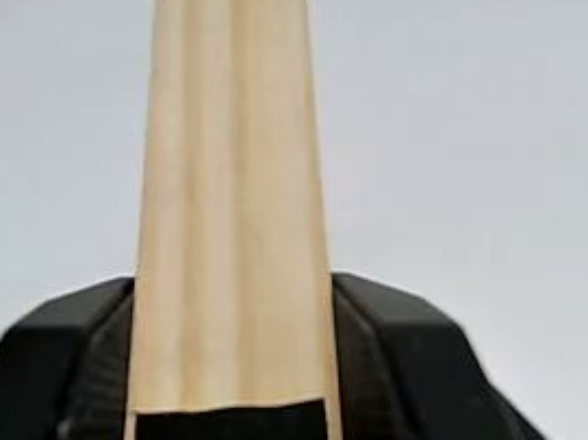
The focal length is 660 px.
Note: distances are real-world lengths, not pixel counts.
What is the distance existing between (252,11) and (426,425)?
9.7cm

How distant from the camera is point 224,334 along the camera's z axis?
0.311 feet

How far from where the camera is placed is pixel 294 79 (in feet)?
0.411

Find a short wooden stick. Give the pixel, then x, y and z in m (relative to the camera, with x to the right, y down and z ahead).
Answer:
[224, 83], at (-0.013, -0.026, 0.124)

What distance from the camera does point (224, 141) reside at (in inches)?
4.60

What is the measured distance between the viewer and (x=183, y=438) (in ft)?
0.281

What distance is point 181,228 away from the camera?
4.17 inches

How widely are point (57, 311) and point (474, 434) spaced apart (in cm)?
5.1

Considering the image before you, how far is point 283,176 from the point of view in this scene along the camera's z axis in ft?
0.369

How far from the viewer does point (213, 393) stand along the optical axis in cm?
8.9

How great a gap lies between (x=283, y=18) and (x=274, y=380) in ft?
0.249

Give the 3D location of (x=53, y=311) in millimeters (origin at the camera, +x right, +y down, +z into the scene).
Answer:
(-31, 12, 81)

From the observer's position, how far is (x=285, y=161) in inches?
4.50

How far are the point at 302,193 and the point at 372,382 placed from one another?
0.043 m

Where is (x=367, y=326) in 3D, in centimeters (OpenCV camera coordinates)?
(0.9, 1.3, 7.8)
